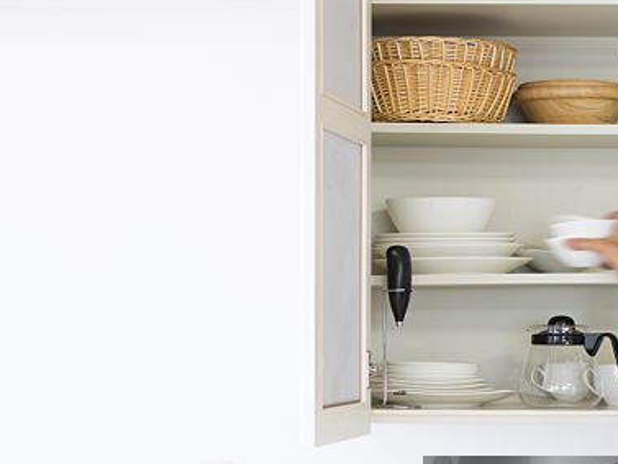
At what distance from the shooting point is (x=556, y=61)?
2751 mm

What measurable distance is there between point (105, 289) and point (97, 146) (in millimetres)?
270

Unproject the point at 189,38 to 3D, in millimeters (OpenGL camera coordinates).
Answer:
(-227, 364, -2768)

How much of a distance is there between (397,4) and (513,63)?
24 centimetres

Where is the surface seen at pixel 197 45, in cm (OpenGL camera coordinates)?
(-21, 35, -277)

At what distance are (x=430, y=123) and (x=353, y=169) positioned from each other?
20 cm

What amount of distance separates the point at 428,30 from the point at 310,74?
0.53 metres

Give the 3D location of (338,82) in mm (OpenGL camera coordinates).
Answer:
(46, 236, -2336)

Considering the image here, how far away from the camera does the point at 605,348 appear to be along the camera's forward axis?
2.63 m

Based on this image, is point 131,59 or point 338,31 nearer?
point 338,31

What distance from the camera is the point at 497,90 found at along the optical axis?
2.55m

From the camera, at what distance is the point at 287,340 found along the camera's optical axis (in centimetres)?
273

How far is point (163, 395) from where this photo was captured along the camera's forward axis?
273 cm

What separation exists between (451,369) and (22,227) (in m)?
0.85

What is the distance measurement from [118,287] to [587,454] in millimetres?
946

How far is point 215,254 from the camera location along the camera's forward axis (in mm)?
2743

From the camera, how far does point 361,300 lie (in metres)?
2.40

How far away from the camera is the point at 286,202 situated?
9.01 ft

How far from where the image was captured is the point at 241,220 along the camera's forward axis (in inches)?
108
